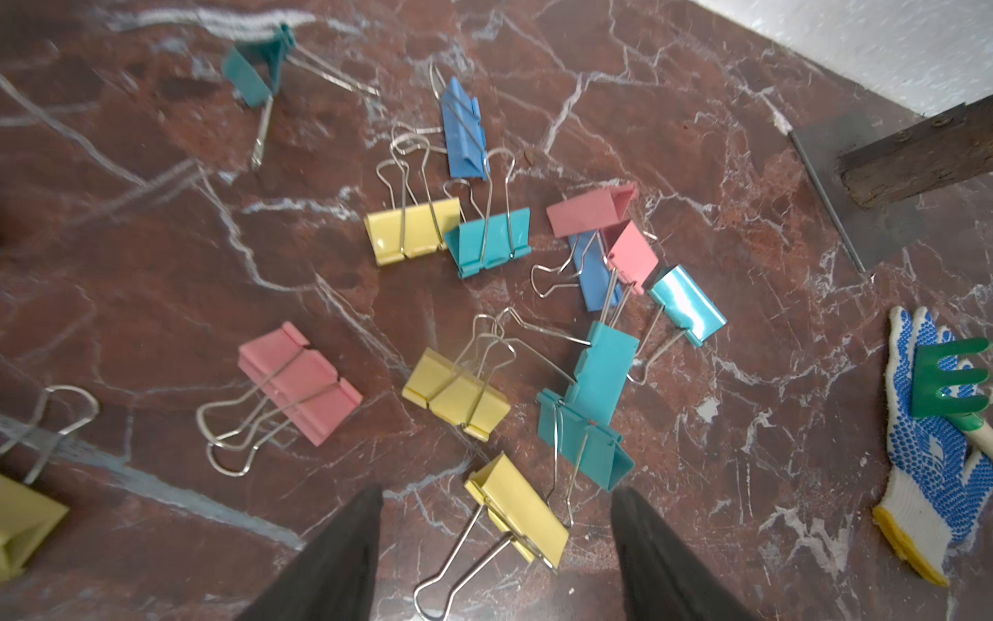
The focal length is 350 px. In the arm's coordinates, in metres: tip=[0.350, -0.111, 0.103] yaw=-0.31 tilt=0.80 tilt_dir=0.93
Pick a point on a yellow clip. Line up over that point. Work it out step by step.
Yellow clip: at (518, 510)
Going straight down, the gripper lands at: (437, 463)
Offset right in the picture ≈ 0.034 m
Offset up in the picture ≈ -0.018 m
Picture right, in the arm's axes = (cos(yaw), sin(yaw)) = (cos(-0.31), sin(-0.31)) = (0.952, -0.305)
Picture up, in the arm's axes = (-sin(yaw), cos(yaw)) = (0.305, 0.952)
Move = offset right * picture right + offset up * picture up = 0.034 * (0.952, -0.305) + (-0.018) * (0.305, 0.952) = (0.027, -0.028) m
New position = tip + move = (0.350, -0.111) + (0.027, -0.028) = (0.377, -0.139) m
Distance to move = sqrt(0.027^2 + (-0.028)^2) = 0.039 m
Lined up already (within 0.02 m)? 0.039 >= 0.02, so no
